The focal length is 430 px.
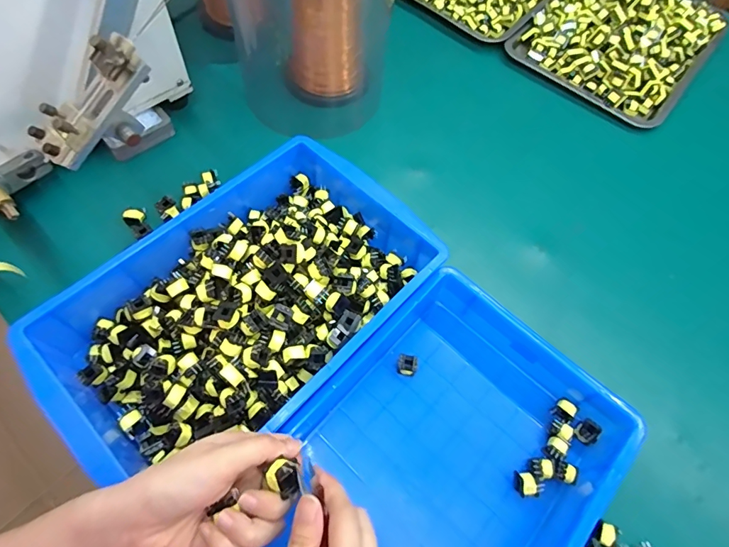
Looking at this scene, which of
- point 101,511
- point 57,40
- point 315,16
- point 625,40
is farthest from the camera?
point 625,40

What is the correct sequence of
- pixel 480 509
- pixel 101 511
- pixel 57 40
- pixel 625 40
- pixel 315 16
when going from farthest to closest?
pixel 625 40 → pixel 315 16 → pixel 57 40 → pixel 480 509 → pixel 101 511

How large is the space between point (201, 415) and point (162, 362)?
0.193 ft

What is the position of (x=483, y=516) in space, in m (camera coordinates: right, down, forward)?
(0.112, 0.226, 0.407)

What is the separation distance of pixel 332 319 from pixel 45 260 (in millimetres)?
421

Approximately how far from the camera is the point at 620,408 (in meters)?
0.410

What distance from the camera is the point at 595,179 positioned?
1.950 feet

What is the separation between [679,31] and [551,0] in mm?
210

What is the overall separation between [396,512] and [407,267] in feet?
0.816

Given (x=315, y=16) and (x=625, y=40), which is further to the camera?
(x=625, y=40)

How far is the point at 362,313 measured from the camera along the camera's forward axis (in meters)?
0.439

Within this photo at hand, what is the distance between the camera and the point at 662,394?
1.588 ft

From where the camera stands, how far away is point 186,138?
64.7 cm

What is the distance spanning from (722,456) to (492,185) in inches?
15.45

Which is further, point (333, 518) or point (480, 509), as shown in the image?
point (480, 509)

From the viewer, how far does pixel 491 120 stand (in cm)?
62.4

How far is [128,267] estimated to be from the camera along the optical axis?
42.4 cm

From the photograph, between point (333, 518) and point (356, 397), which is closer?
point (333, 518)

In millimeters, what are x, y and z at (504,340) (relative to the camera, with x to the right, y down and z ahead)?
(154, 73, 473)

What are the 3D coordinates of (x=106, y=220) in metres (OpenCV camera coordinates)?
(-0.372, -0.076, 0.614)

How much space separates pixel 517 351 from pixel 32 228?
617 mm

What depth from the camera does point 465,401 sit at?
0.455m

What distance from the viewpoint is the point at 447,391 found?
458mm
